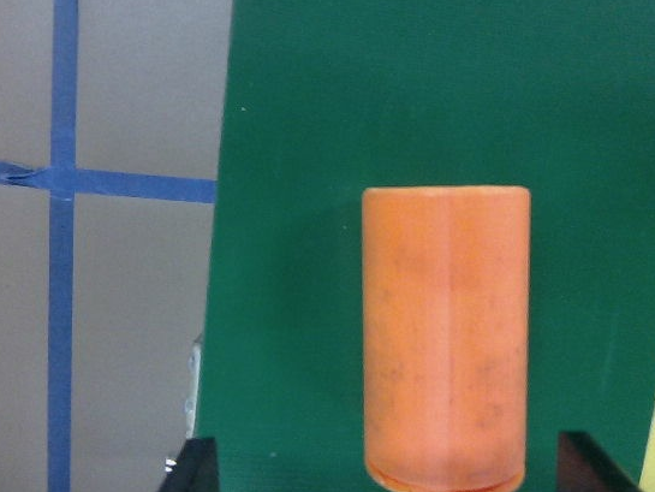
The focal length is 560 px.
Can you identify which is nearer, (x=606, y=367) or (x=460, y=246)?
(x=460, y=246)

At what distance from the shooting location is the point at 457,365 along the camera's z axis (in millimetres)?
145

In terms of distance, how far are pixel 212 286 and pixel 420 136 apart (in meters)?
0.080

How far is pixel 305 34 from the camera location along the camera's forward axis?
0.550 ft

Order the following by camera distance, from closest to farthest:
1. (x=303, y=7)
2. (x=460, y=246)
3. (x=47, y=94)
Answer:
(x=460, y=246), (x=303, y=7), (x=47, y=94)

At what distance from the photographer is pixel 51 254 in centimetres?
24.4

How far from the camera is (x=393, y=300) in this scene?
150mm

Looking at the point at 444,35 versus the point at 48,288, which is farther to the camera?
the point at 48,288

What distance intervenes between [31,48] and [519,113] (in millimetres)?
197

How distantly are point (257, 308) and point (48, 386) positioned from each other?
0.438ft

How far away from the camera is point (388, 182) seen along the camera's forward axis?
0.172m

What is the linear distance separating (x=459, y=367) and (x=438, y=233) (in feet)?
0.117

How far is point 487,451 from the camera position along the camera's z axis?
0.486ft

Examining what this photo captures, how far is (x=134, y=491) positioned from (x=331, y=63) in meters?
0.210

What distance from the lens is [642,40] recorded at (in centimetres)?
16.9

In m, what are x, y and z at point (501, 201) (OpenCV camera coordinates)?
(0.046, -0.012, 0.144)

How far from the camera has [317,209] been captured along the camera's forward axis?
0.568ft

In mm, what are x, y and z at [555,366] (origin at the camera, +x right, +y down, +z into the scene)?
(75, 40, 181)

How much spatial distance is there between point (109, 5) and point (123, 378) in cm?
15.9

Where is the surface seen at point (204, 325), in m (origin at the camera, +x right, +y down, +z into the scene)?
(-0.038, 0.025, 0.174)

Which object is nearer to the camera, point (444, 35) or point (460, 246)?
point (460, 246)

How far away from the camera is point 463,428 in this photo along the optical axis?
0.480 feet

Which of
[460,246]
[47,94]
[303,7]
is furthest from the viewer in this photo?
[47,94]
